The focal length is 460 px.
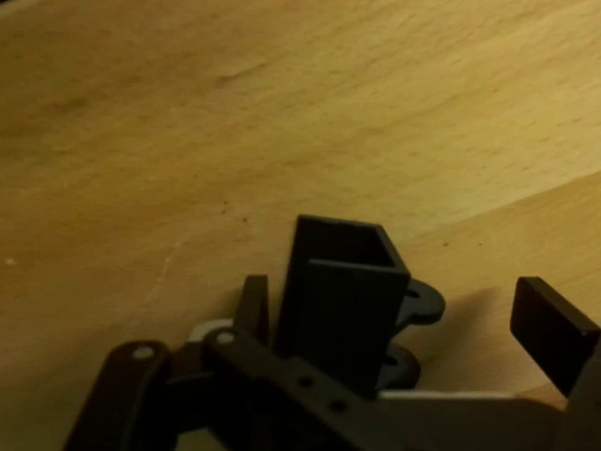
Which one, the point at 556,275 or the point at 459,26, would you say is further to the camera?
the point at 556,275

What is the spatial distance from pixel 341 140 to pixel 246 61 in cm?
3.9

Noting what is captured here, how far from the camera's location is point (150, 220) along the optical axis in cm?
15.8

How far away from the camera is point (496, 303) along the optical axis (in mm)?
186

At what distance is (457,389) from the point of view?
0.202m

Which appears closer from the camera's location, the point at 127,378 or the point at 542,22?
the point at 127,378

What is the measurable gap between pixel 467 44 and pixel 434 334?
0.367 feet

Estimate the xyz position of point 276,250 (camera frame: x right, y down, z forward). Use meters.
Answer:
(-0.009, 0.009, 0.167)

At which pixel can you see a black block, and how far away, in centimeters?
(339, 320), 13.7 centimeters

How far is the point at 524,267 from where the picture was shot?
0.180m

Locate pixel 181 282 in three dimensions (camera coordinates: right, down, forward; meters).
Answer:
(-0.043, 0.021, 0.169)

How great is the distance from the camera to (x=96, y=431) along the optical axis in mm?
84

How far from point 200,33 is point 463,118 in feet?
0.288

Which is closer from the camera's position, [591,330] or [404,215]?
[591,330]

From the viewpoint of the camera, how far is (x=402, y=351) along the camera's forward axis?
0.608 ft

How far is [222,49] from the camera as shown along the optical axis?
0.447ft

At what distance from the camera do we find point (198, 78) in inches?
5.48

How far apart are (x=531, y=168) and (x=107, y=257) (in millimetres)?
153
